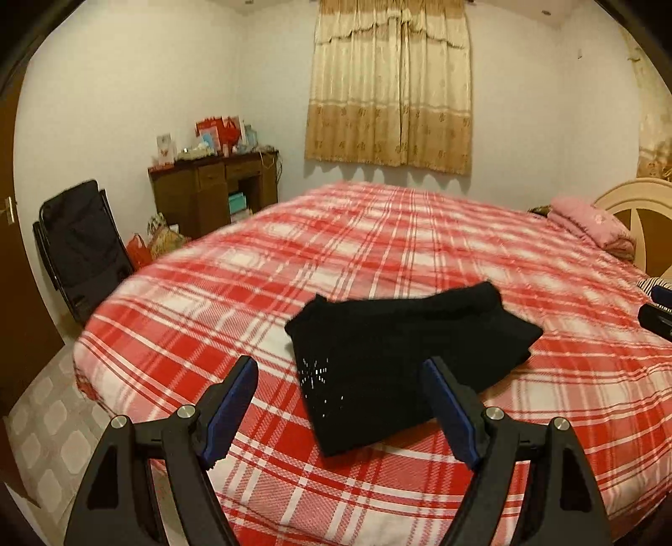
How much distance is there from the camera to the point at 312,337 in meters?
0.269

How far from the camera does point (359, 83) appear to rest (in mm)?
1785

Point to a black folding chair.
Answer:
(80,248)

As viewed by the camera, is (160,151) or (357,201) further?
(160,151)

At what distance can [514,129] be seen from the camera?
62.29 inches

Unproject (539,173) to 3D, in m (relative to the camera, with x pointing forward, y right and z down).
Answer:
(1.671, 1.863, -1.077)

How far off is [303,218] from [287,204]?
0.247 m

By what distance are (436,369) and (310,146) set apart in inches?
101.31

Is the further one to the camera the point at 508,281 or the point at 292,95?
the point at 292,95

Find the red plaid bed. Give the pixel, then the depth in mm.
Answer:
(377, 244), 592 mm

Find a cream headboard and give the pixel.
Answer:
(638, 210)

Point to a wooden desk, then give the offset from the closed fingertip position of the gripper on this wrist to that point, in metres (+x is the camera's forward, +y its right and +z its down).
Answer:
[214, 189], offset (1.544, -0.924, -0.785)

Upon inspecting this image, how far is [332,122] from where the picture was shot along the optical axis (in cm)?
204.7

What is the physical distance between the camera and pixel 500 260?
55.8 cm

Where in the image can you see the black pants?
(402, 357)

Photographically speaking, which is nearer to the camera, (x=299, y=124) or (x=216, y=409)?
(x=216, y=409)

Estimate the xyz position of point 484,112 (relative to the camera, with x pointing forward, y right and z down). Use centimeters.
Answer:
(161.6, 130.2, -157.9)

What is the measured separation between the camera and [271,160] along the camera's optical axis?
2270 millimetres

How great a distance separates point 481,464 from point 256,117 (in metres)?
3.031

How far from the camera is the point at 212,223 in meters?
1.748

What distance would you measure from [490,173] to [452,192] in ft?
1.414

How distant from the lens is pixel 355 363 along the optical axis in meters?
0.253
